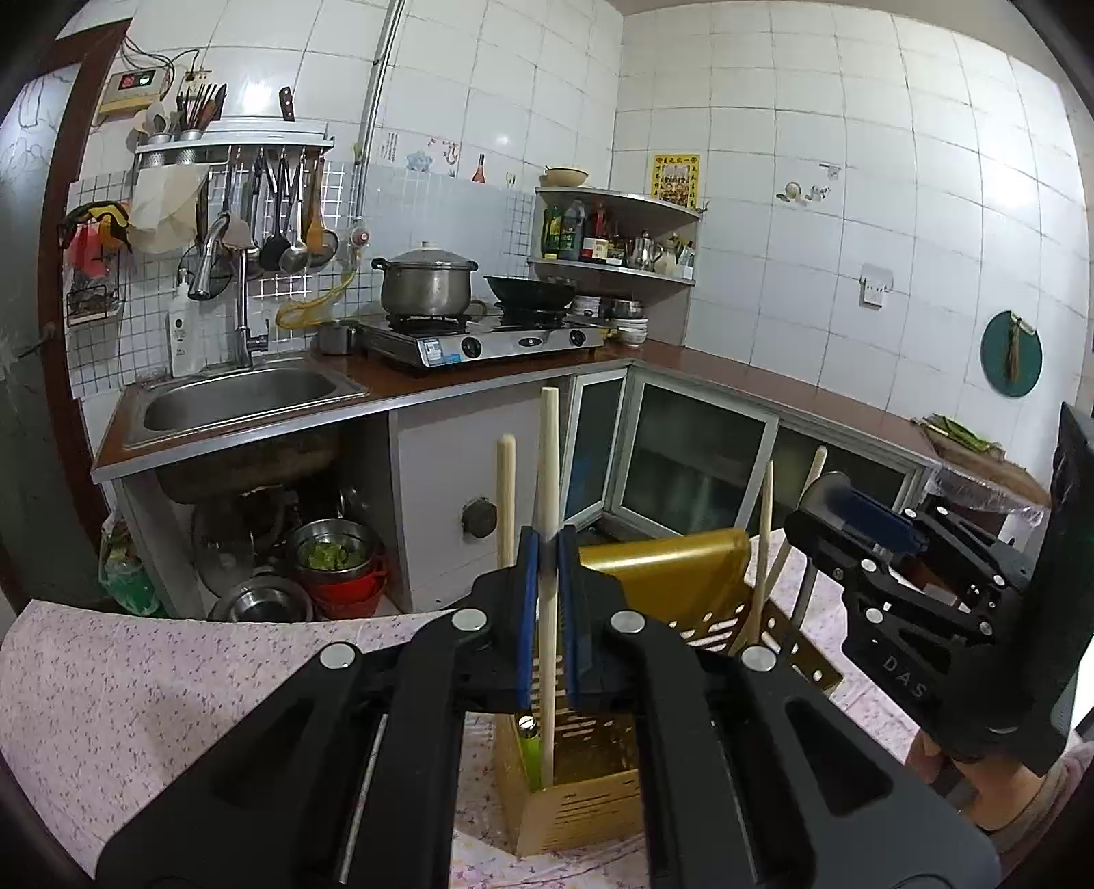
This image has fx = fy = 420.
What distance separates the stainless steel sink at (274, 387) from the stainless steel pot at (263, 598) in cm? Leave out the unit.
53.8
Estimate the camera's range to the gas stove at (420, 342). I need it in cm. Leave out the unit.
88.6
